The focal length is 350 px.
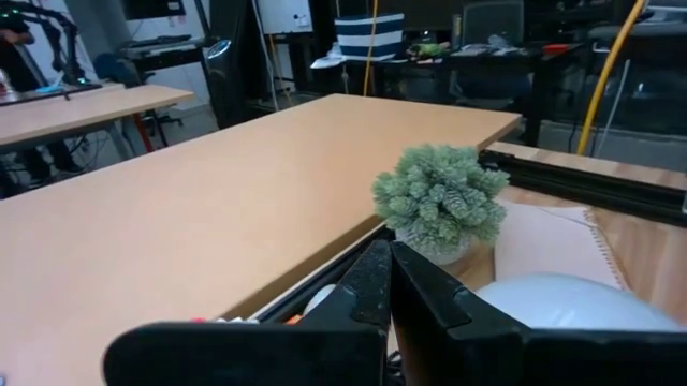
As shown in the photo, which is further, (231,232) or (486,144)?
(486,144)

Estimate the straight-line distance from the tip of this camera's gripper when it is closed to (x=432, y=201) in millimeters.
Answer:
261

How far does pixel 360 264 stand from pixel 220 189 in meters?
0.663

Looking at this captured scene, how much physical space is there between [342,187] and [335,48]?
2114 mm

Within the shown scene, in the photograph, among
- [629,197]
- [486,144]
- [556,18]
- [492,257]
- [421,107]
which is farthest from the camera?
[556,18]

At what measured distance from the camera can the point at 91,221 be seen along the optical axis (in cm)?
63.3

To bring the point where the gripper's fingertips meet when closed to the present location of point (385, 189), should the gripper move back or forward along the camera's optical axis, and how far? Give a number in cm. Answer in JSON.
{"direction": "forward", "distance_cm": 27.8}

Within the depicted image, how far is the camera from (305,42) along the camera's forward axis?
13.332 ft

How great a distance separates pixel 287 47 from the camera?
4.313 meters

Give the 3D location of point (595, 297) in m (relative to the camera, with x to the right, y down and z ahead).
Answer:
(0.108, 0.044, 0.150)

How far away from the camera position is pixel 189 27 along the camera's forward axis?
121.99 inches

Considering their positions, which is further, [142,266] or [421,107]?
[421,107]

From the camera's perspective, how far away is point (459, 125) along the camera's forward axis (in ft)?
2.898

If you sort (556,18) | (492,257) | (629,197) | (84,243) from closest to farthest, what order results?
(492,257) < (629,197) < (84,243) < (556,18)

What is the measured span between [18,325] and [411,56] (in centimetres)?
222.1

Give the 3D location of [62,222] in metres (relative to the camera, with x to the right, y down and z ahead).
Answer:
(-0.530, 0.049, 0.642)

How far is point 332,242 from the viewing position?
1.647ft

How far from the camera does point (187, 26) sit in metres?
3.094

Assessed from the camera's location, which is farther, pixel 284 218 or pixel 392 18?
pixel 392 18

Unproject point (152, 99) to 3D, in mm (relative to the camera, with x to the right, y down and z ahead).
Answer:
(-1070, -538, 1905)

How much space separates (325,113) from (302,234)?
0.680 m

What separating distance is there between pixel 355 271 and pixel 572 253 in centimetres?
42.6

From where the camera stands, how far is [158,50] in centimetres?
268.2

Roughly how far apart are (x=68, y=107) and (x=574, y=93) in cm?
291.4

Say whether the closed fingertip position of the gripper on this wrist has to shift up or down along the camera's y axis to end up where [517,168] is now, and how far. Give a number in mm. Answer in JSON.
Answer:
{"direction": "up", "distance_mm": 67}

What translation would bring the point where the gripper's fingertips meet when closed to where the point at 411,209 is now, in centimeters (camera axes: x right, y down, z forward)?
(5.9, -0.5, 25.8)

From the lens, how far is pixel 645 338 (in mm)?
34
